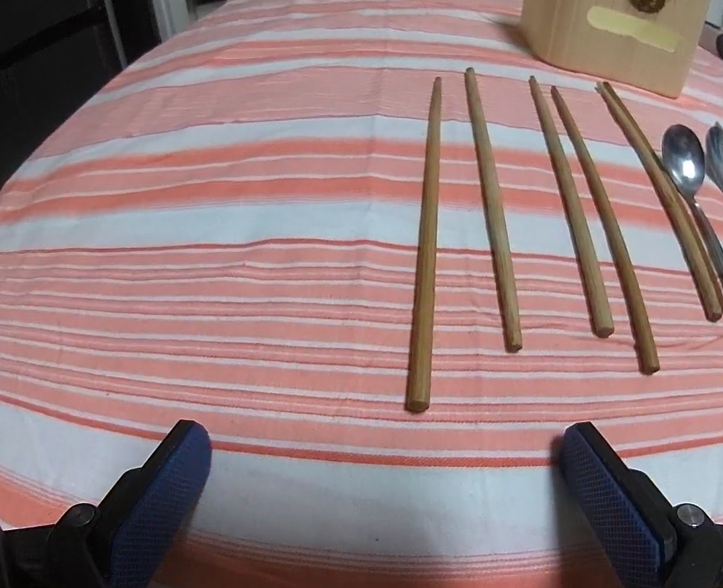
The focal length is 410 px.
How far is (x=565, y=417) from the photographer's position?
0.108 m

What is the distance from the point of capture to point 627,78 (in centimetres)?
28.1

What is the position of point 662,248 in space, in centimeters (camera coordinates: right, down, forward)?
(13.7, -2.2, 15.3)

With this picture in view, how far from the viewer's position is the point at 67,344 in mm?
131

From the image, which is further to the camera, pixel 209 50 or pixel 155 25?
pixel 155 25

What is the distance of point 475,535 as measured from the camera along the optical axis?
89 millimetres

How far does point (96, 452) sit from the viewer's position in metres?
0.105

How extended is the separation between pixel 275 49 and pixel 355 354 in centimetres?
31.0

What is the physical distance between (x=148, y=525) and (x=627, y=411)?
135mm

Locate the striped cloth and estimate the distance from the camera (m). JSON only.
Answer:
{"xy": [187, 279], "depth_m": 0.149}

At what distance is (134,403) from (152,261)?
65 mm

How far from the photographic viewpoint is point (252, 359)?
126mm

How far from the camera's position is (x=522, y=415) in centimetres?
11.0

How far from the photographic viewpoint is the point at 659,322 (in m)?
0.128

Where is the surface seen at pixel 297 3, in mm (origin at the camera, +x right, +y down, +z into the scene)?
(-90, -386, 449)

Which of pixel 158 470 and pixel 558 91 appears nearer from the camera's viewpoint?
pixel 158 470

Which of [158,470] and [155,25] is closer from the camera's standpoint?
[158,470]

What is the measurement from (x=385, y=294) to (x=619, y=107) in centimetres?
24.7
